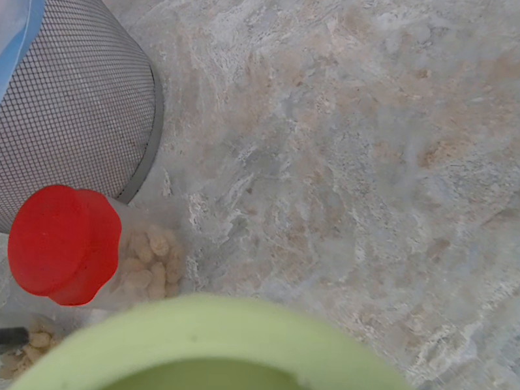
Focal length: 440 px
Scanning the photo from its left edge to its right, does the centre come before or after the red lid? after
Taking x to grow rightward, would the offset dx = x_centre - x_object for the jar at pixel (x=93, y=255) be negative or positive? positive
